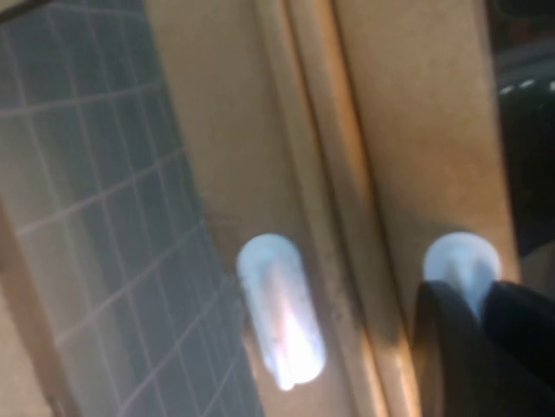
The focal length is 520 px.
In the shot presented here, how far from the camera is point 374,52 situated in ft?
0.347

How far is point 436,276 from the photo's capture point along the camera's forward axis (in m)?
0.112

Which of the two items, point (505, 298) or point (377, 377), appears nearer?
point (505, 298)

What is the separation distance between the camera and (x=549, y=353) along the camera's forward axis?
8.9cm

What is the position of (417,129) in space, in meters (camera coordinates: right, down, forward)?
(0.030, -0.017, 0.108)

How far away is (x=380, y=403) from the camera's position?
0.412ft

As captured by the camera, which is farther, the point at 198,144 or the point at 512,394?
the point at 198,144

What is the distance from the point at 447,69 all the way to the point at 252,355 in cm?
7.9

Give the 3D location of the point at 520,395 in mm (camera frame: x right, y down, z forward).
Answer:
(33, 24, 69)

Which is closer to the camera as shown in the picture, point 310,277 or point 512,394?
point 512,394

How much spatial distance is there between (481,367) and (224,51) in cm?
7.7

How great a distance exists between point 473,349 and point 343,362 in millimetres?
47

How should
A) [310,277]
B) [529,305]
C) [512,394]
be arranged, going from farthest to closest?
[310,277] → [529,305] → [512,394]

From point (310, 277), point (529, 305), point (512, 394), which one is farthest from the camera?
point (310, 277)

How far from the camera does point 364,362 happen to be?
124 millimetres

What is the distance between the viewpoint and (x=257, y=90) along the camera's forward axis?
0.110 meters

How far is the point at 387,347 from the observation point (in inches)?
4.78

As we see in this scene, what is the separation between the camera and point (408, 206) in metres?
0.113

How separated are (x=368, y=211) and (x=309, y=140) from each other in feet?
0.066

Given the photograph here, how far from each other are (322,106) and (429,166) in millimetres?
26

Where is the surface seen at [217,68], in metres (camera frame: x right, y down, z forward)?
(-0.011, -0.031, 0.111)

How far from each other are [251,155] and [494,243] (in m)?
0.055

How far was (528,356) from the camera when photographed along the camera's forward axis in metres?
0.088
